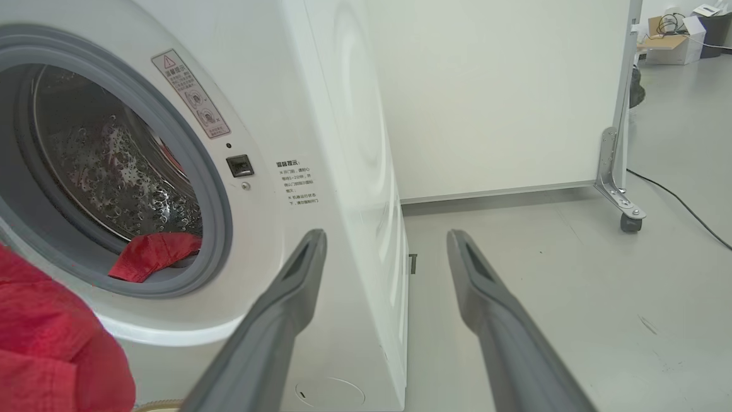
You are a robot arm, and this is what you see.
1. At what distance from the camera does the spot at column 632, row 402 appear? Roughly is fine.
44 cm.
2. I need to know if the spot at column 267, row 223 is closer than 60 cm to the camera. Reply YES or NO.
YES.
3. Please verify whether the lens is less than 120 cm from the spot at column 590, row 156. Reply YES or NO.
YES.
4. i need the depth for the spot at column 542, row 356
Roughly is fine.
6 cm.
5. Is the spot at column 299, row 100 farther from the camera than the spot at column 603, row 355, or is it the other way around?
The spot at column 603, row 355.
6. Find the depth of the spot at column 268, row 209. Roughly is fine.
32 cm.
